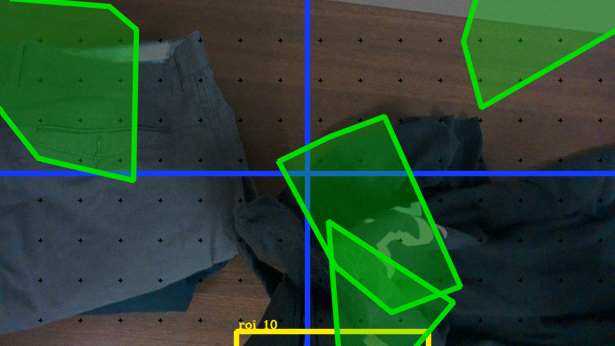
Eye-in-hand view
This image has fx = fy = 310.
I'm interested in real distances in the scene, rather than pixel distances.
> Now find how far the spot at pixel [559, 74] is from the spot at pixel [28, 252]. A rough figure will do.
70cm.
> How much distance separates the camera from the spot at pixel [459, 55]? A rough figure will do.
46cm.
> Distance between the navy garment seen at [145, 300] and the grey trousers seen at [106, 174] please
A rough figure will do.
13cm.
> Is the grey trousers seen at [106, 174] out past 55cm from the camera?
No.
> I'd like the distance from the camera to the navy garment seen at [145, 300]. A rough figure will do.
31cm.
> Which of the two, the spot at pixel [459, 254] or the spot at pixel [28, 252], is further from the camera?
The spot at pixel [459, 254].
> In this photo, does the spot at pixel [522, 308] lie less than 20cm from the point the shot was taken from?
No.
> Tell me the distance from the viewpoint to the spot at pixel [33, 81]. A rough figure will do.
31cm.
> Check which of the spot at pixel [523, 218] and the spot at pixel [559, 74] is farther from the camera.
The spot at pixel [559, 74].
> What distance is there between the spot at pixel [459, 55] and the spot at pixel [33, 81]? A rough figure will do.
53cm.
